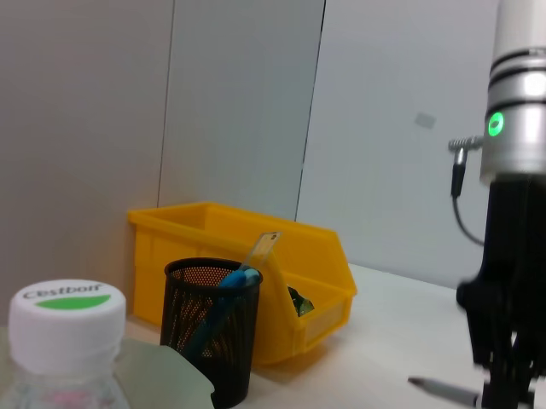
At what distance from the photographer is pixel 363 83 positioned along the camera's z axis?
2.924ft

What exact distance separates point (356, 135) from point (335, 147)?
0.04 metres

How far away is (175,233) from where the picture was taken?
52.3 cm

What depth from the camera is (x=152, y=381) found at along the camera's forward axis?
37.9cm

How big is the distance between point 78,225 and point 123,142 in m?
0.10

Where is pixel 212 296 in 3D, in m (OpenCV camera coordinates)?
(-0.043, 0.071, 0.404)

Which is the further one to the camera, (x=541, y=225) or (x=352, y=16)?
(x=352, y=16)

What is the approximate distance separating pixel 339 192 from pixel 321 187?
1.42 inches

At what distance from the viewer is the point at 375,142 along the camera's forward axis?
89.5 centimetres

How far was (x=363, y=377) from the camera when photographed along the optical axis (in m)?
0.51

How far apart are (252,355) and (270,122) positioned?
1.435 feet

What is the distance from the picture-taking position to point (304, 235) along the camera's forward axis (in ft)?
1.94

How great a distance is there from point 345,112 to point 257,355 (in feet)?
1.76

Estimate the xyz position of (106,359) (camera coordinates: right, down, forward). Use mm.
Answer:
(-47, 45, 153)

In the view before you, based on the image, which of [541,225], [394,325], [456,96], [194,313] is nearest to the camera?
[541,225]

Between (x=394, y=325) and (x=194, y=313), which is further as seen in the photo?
(x=394, y=325)

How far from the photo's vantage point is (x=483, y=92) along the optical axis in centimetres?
82.2

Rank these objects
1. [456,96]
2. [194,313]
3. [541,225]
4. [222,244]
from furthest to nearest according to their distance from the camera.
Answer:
[456,96], [222,244], [194,313], [541,225]

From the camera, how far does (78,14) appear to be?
1.495 feet

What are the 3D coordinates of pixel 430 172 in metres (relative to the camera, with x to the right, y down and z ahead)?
(0.270, -0.056, 0.867)

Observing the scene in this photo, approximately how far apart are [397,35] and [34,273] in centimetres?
67.1

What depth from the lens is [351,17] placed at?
34.87 inches

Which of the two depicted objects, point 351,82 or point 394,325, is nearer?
point 394,325
